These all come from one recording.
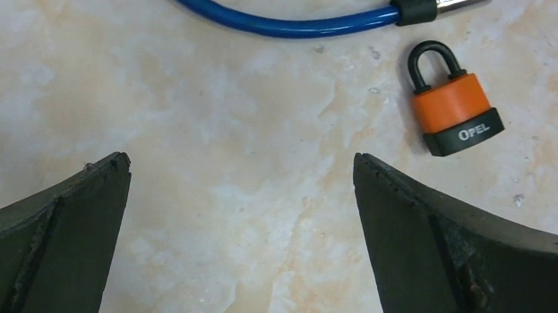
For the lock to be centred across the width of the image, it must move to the left.
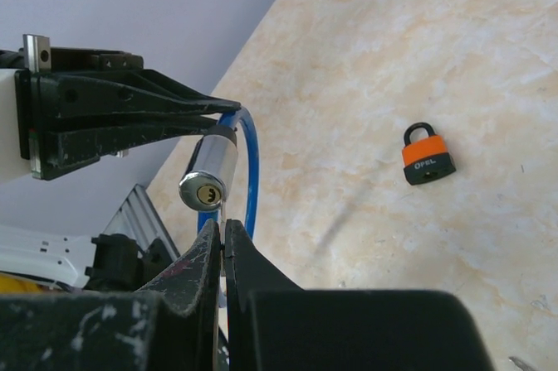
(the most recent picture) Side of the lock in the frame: right.
